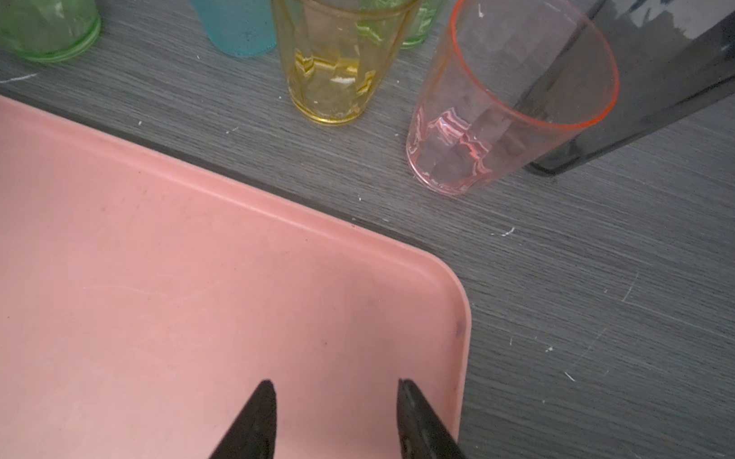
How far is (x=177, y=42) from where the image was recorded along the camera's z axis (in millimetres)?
208

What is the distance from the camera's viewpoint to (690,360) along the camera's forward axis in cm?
22.1

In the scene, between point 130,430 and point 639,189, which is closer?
point 130,430

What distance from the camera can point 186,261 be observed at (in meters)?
0.165

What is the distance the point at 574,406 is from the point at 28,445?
284 millimetres

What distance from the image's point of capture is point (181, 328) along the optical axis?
15.5cm

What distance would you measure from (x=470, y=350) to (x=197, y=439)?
0.153 m

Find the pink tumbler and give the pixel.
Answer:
(509, 88)

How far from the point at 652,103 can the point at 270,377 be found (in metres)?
0.237

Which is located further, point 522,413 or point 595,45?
point 522,413

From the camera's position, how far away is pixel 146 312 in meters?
0.153

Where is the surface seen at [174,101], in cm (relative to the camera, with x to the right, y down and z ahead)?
(-13.2, -8.2, 19.3)

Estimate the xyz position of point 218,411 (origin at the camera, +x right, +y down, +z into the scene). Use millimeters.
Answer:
(-75, 85, 148)

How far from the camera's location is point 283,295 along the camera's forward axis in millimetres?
172

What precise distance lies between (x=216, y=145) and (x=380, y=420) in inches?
7.23

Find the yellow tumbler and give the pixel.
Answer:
(335, 41)

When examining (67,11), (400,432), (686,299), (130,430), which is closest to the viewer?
(400,432)

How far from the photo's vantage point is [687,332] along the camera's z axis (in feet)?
0.746

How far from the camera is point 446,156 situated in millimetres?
178
